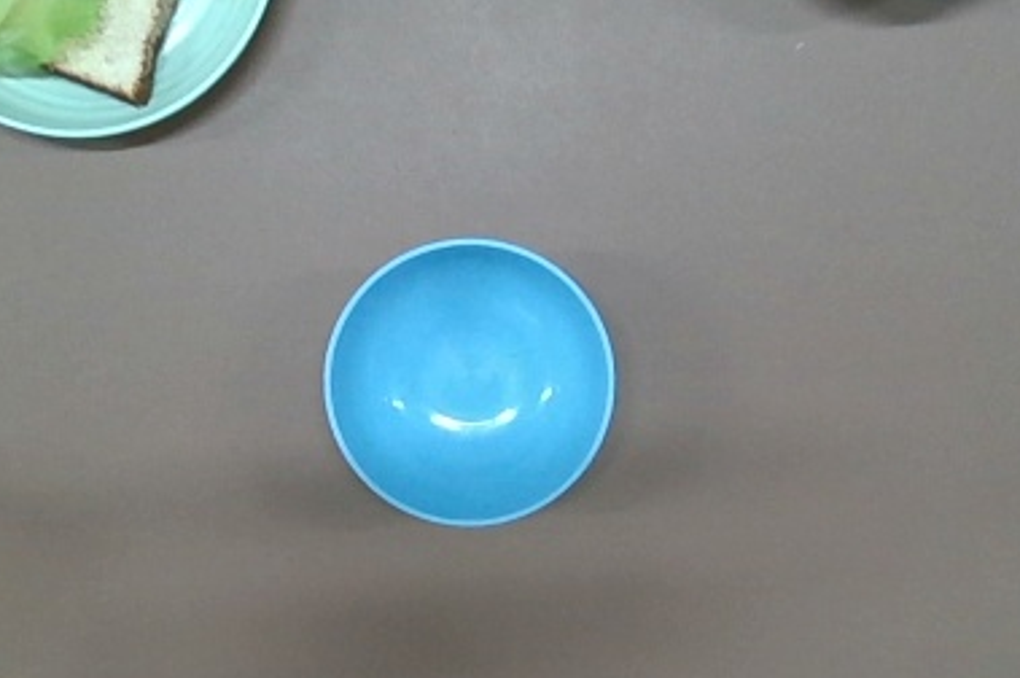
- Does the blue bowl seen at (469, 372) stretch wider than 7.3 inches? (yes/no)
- no
